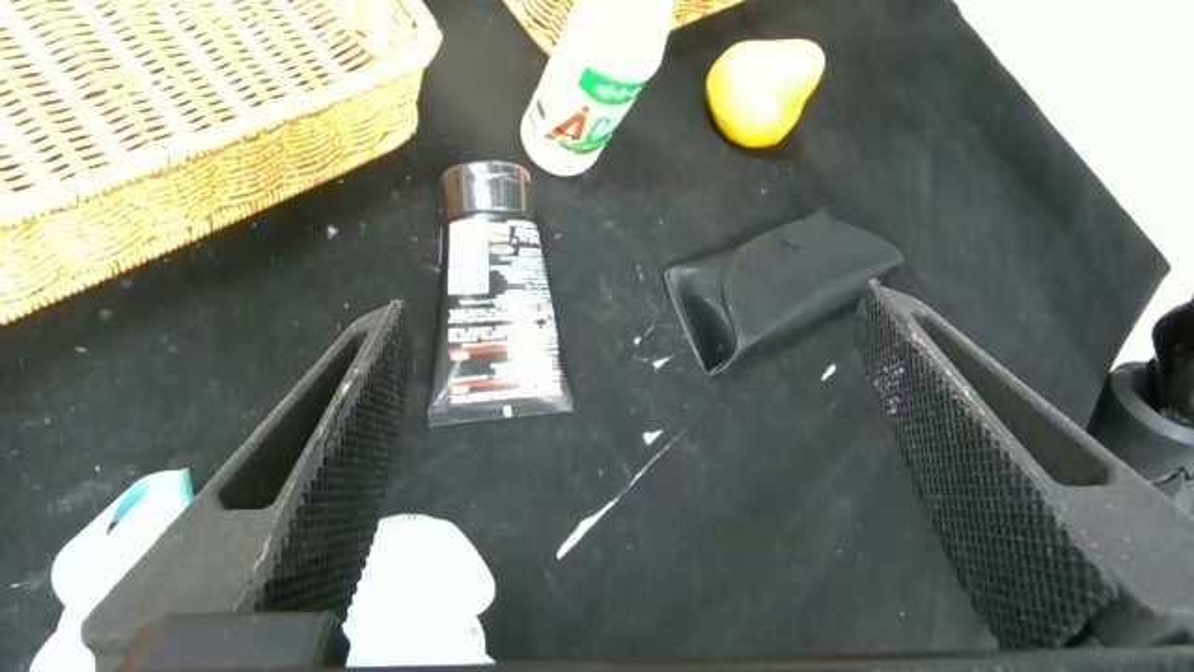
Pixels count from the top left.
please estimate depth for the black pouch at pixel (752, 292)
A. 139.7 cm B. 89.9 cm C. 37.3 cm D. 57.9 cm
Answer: C
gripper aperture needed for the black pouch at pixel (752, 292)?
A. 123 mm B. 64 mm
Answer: B
